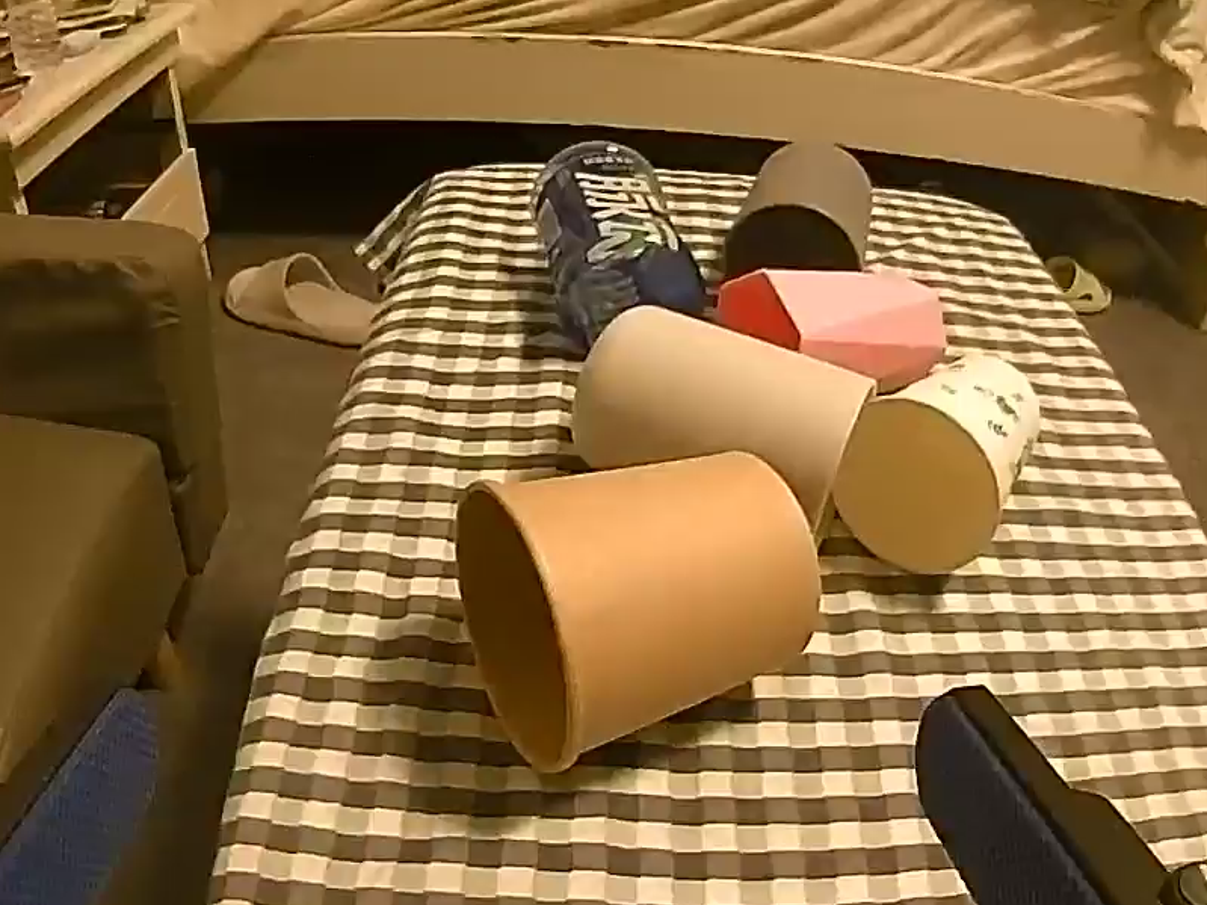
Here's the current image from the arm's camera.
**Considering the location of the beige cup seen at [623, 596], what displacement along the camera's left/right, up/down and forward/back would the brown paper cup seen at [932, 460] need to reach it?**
left 11.9cm, down 3.2cm, back 7.4cm

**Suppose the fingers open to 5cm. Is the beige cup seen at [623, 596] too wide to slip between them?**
yes

